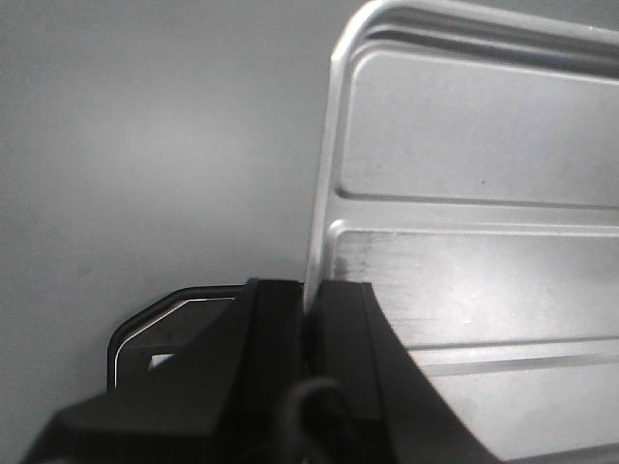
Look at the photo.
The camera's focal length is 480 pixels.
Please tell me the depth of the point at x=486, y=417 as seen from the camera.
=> Approximately 18.8cm
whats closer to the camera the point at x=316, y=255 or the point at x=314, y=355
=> The point at x=314, y=355
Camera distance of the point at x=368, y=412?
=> Approximately 7.6cm
